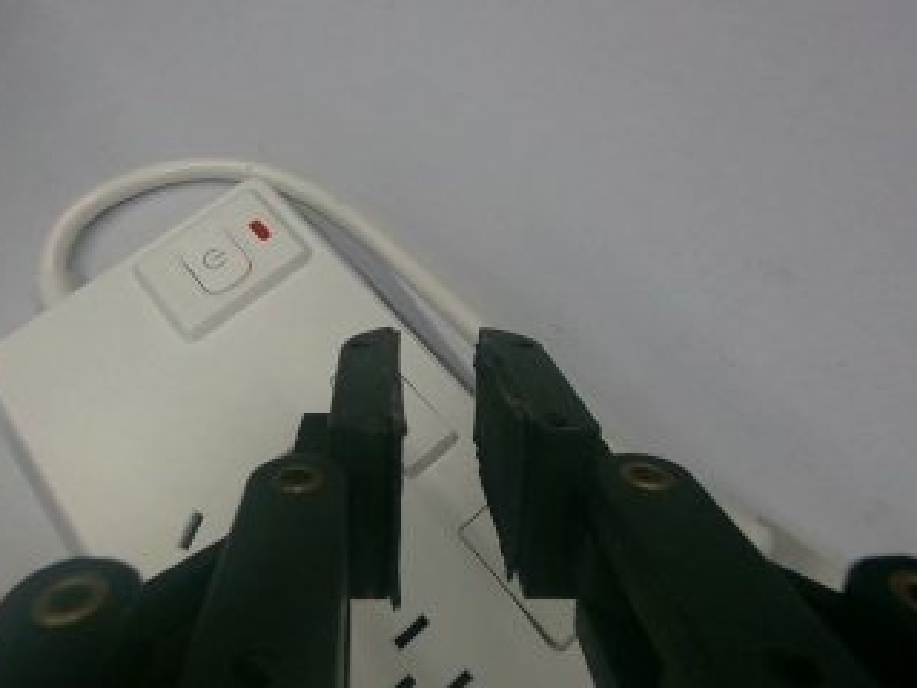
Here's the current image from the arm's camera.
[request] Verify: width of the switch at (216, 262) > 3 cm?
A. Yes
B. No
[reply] B
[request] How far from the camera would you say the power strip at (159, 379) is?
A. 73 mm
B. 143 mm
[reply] B
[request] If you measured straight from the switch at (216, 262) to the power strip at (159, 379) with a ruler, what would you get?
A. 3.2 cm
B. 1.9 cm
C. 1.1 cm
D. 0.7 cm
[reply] A
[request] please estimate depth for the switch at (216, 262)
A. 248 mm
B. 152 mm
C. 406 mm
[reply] B
